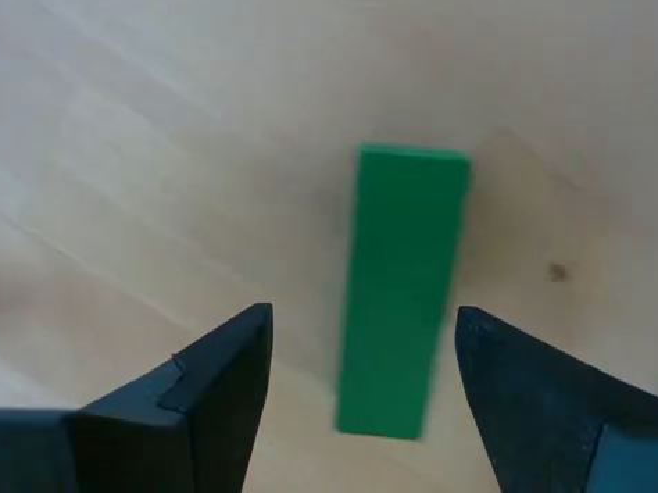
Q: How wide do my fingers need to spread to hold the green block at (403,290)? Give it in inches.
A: 1.1in.
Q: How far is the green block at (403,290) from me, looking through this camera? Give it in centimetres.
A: 12.7cm.
